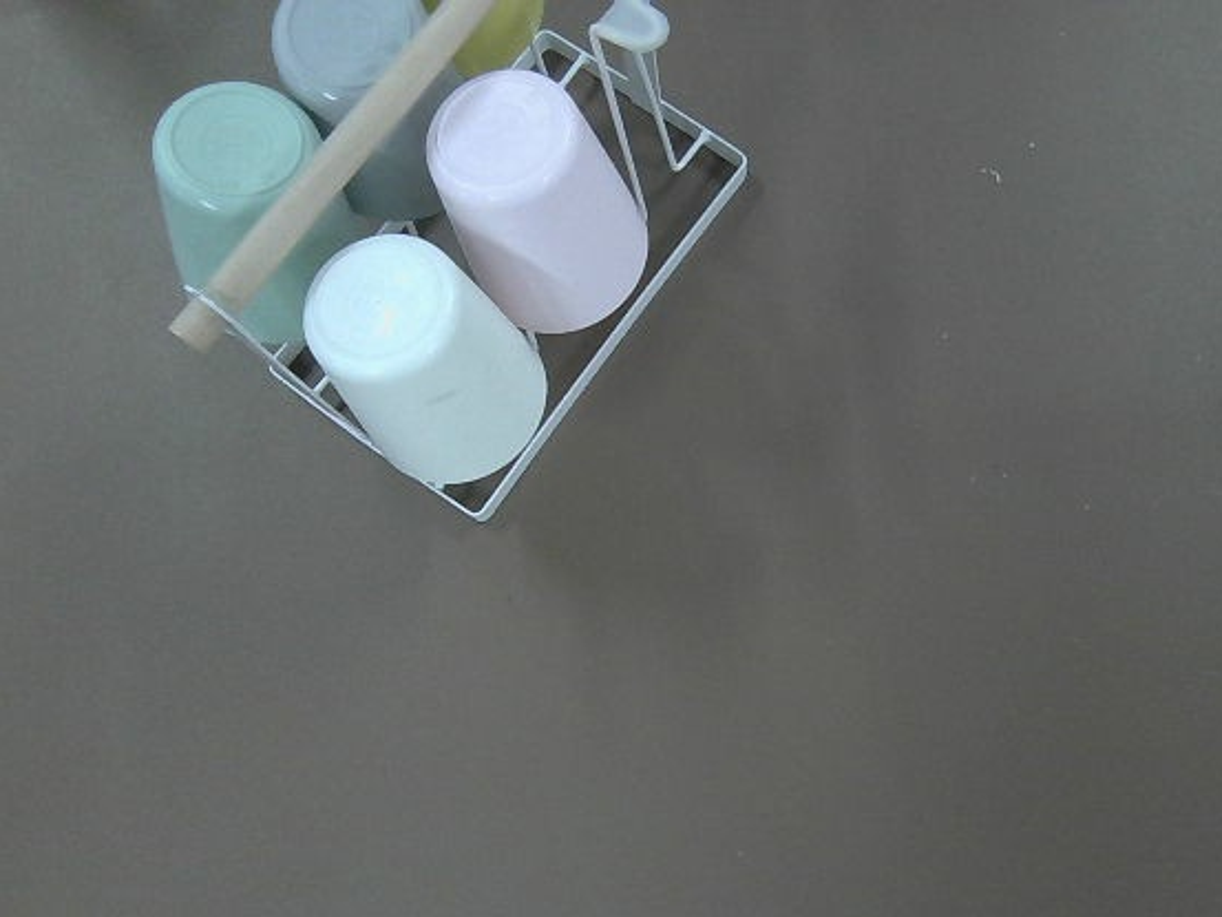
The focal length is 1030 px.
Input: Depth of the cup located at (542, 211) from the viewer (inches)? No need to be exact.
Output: 14
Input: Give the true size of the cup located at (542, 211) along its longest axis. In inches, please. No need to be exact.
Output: 4
